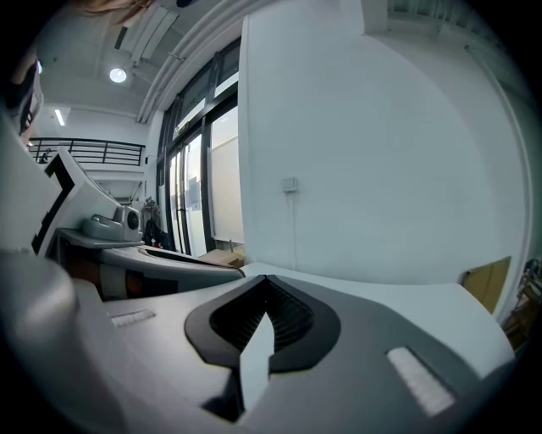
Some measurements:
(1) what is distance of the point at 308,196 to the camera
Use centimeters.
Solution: Seen from the camera, the point at 308,196 lies at a depth of 65 cm.
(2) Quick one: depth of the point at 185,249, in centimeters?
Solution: The point at 185,249 is at a depth of 206 cm.
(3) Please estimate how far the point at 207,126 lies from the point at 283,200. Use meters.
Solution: Measured point to point, the point at 207,126 and the point at 283,200 are 1.70 m apart.
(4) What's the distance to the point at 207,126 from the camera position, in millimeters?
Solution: From where the picture was taken, the point at 207,126 is about 1521 mm away.
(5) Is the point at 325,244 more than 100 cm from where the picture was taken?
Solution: no
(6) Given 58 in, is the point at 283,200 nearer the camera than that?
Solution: yes
